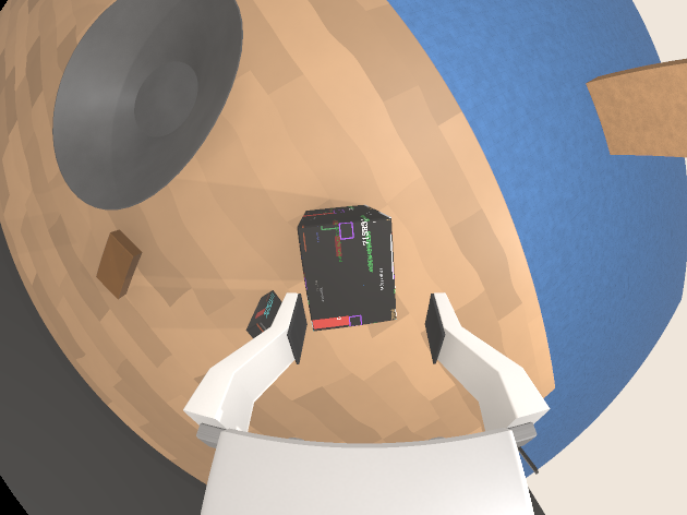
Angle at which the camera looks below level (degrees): 74°
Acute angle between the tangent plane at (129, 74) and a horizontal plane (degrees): 45°
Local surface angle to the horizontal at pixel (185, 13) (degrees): 47°
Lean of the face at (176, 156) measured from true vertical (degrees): 42°
